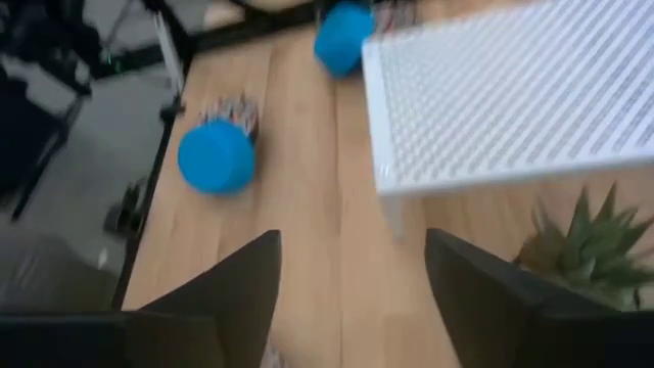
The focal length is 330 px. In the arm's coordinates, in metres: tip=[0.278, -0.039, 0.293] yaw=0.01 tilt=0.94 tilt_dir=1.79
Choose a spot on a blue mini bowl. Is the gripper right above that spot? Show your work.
Blue mini bowl: pixel (217, 148)
Spot straight below the gripper: (409, 344)
Gap right in the image ≈ -0.230 m
Gap up in the image ≈ 0.250 m
Image right, in the arm's axes = (cos(yaw), sin(yaw)) = (cos(0.01), sin(0.01)) = (1.000, 0.010)
Image up, in the arm's axes = (-sin(yaw), cos(yaw)) = (-0.010, 1.000)
Move = gap right × image right + gap up × image up = -0.230 × (1.000, 0.010) + 0.250 × (-0.010, 1.000) = (-0.233, 0.248) m
New position = tip + move = (0.278, -0.039) + (-0.233, 0.248) = (0.045, 0.209) m
Length of the move = √((-0.233)² + 0.248²) = 0.340 m
Lined up (within 0.02 m)? 0.340 ≥ 0.02, so no
